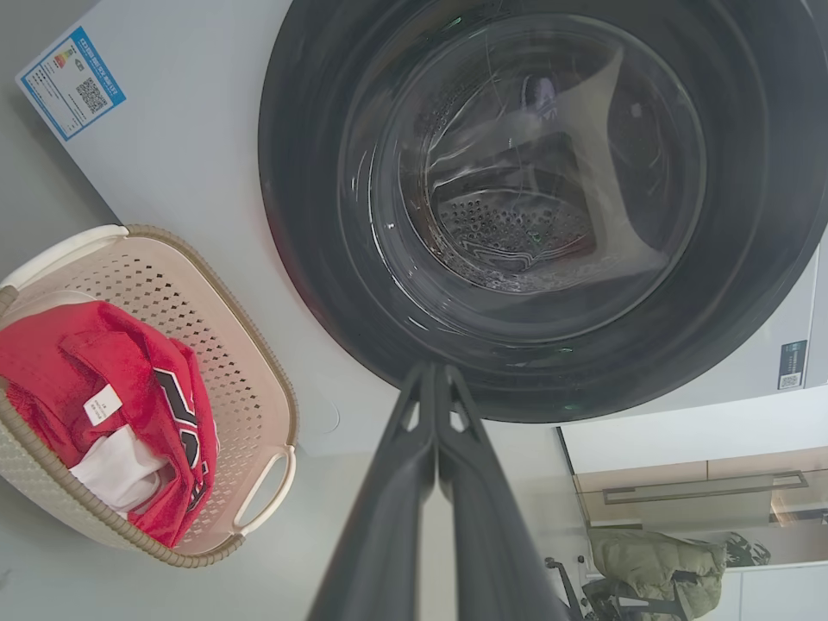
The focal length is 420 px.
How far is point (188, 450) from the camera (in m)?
0.351
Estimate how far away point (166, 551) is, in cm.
31.6
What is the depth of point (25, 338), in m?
0.315
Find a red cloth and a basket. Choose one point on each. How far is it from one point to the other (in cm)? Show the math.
Red cloth: at (76, 348), depth ≈ 32.4 cm
Basket: at (134, 268), depth ≈ 39.7 cm
Difference in the image plane ≈ 6.8 cm
Depth difference = 39.7 − 32.4 = 7.3 cm
Straight-line distance = √(difference in the image plane² + depth difference²) = √(6.8² + 7.3²) = 10.0 cm
